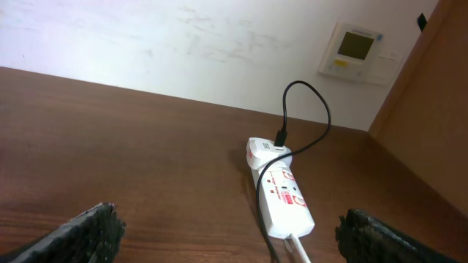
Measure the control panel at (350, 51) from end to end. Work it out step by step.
Physical size ≈ 12.2 cm
Opposite edges: (343, 77), (358, 28)
Size in the image = sqrt((358 - 343)^2 + (77 - 28)^2) = 51 px
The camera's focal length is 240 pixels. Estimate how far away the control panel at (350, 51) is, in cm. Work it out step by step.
Depth = focal length * physical size / size in the image = 240 * 12.2 / 51 = 57.4 cm
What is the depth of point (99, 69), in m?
0.56
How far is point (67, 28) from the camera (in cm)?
50.6
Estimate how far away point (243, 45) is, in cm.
56.8
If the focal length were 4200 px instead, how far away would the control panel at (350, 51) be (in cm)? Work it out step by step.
Depth = focal length * physical size / size in the image = 4200 * 12.2 / 51 = 1004.7 cm
